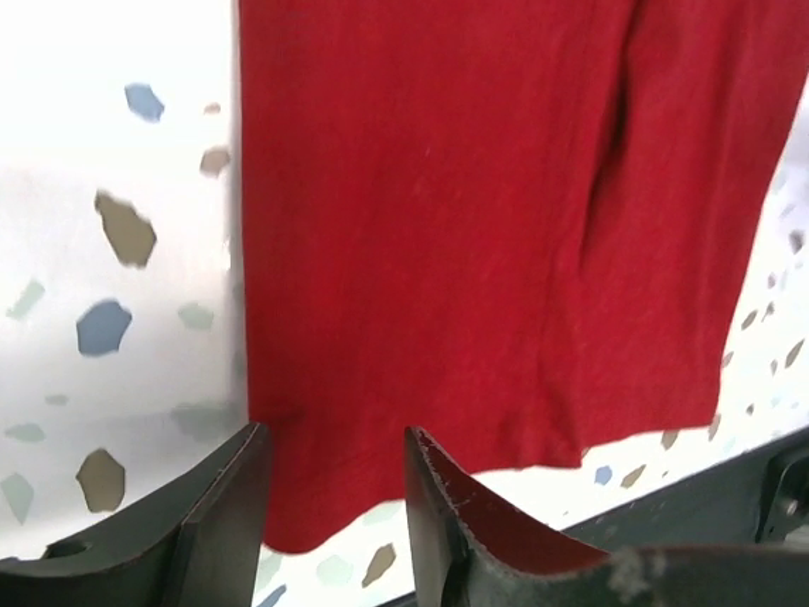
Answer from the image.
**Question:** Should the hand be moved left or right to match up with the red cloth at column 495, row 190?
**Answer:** right

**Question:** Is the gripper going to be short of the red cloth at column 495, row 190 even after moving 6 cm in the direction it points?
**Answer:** Yes.

